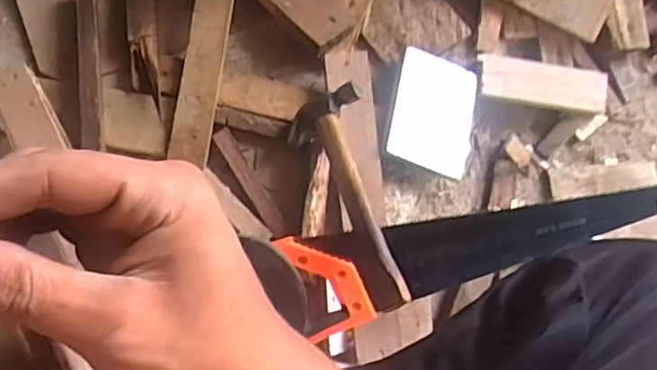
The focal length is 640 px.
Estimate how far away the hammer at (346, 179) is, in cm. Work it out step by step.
Edge pixels: (325, 94), (381, 311)
Real size parallel to the image plane ≈ 23.3 cm
Size in the image = √((381 − 325)² + (311 − 94)²) = 224 px
Distance from the camera = focal length × real size / size in the image = 640 × 23.3 / 224 = 66.6 cm
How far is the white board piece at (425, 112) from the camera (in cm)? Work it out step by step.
Edge pixels: (444, 59), (423, 168)
Real size parallel to the image plane ≈ 13.0 cm
Size in the image = √((444 − 423)² + (168 − 59)²) = 111 px
Distance from the camera = focal length × real size / size in the image = 640 × 13.0 / 111 = 75.0 cm
